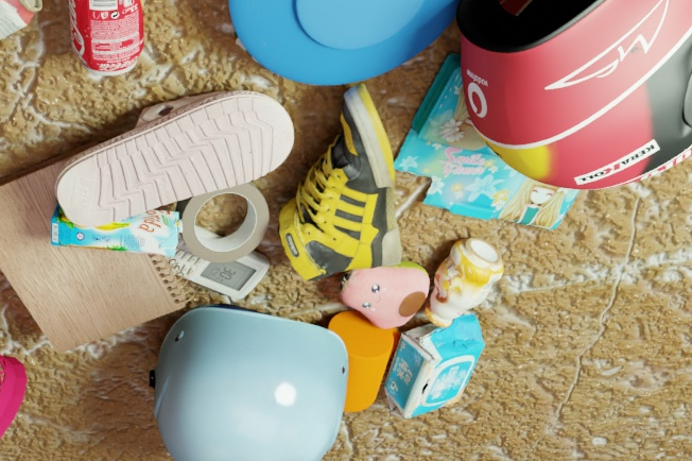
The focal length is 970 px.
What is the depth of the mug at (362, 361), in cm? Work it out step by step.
Edge pixels: (346, 310), (365, 409)
Real size across the view ≈ 12.0 cm
Size in pixels = sqrt((365 - 346)^2 + (409 - 310)^2) = 101 px
Distance from the camera = focal length * real size / size in pixels = 970 * 12.0 / 101 = 115.2 cm
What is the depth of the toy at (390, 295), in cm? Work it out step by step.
Edge pixels: (340, 295), (428, 295)
Real size across the view ≈ 10.0 cm
Size in pixels = 428 - 340 = 88 px
Distance from the camera = focal length * real size / size in pixels = 970 * 10.0 / 88 = 110.2 cm
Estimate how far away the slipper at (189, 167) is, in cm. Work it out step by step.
Edge pixels: (54, 191), (292, 120)
Real size across the view ≈ 24.1 cm
Size in pixels = sqrt((292 - 54)^2 + (191 - 120)^2) = 248 px
Distance from the camera = focal length * real size / size in pixels = 970 * 24.1 / 248 = 94.3 cm
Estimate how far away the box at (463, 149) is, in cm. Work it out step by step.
Edge pixels: (427, 90), (554, 230)
Real size across the view ≈ 19.6 cm
Size in pixels = sqrt((554 - 427)^2 + (230 - 90)^2) = 189 px
Distance from the camera = focal length * real size / size in pixels = 970 * 19.6 / 189 = 100.6 cm
